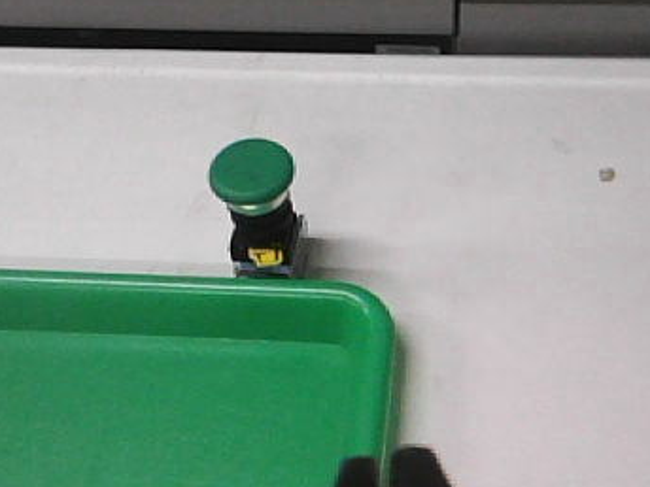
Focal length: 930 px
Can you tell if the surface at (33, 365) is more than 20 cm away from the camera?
yep
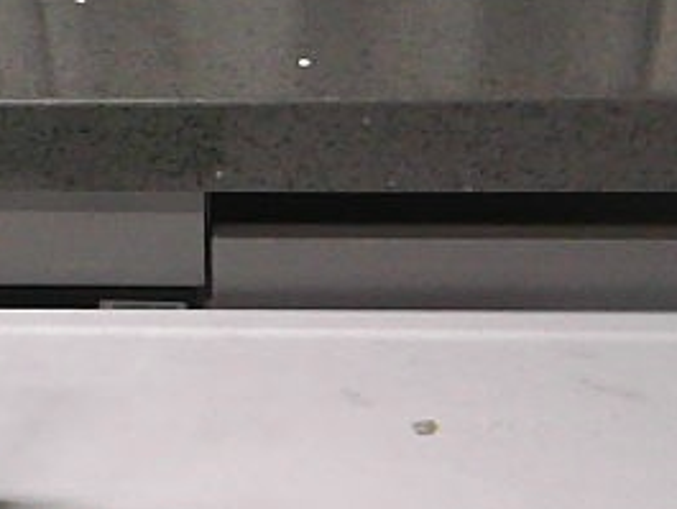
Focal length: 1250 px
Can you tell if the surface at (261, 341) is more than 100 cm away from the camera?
nope
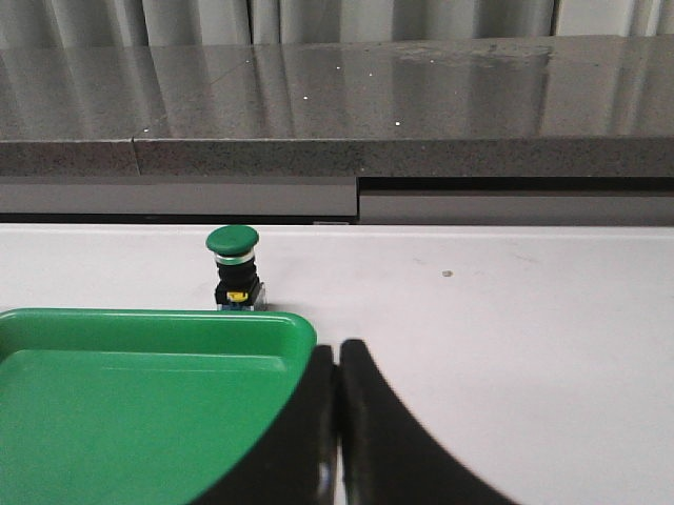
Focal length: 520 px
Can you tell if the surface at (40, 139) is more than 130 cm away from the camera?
nope
